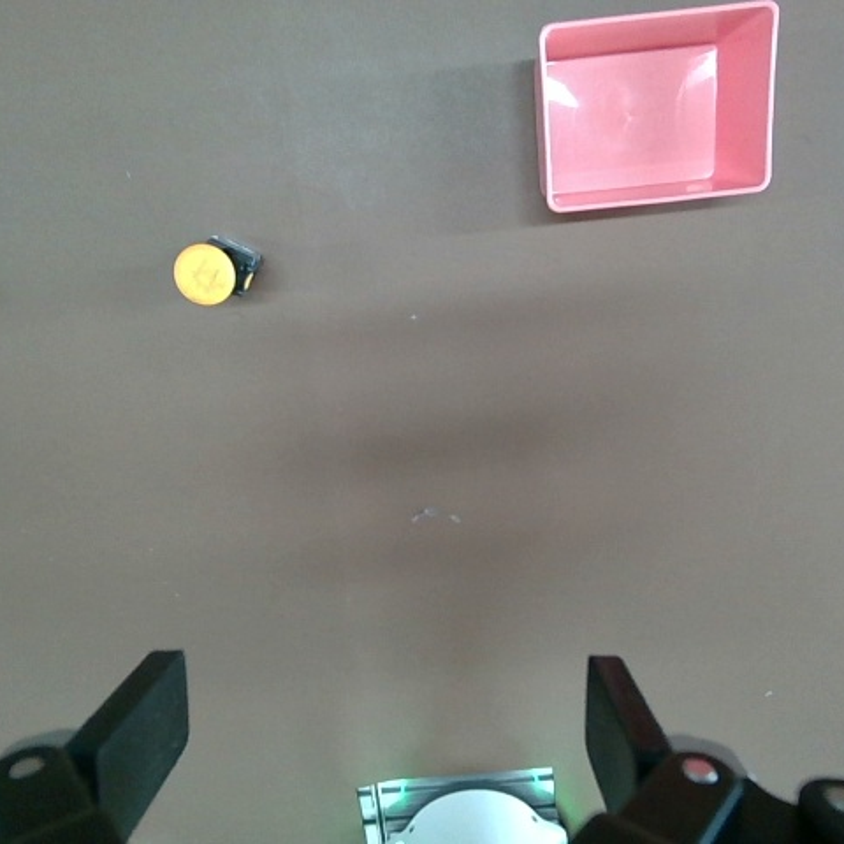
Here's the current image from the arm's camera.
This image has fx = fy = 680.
how far to the yellow button at [201, 271] from the fingertips
In centimetres, please.
Answer:
34
